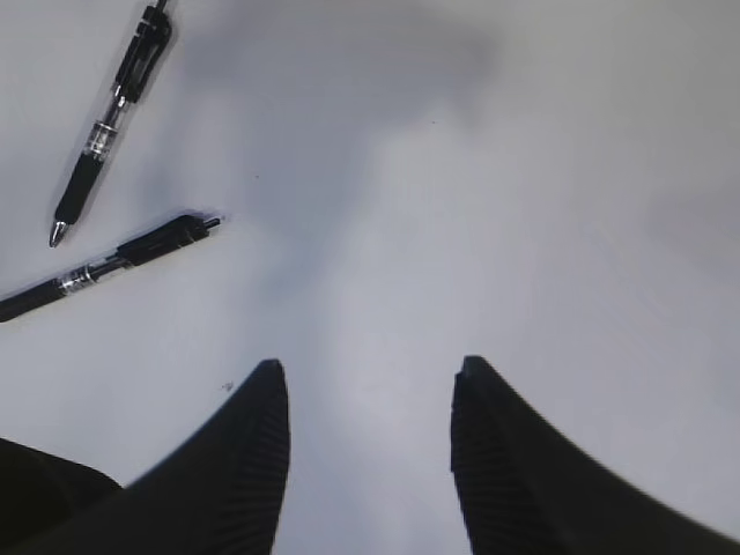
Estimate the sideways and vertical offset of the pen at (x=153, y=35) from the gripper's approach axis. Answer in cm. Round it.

11 left / 5 up

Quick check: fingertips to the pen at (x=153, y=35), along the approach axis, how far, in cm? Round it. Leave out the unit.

22

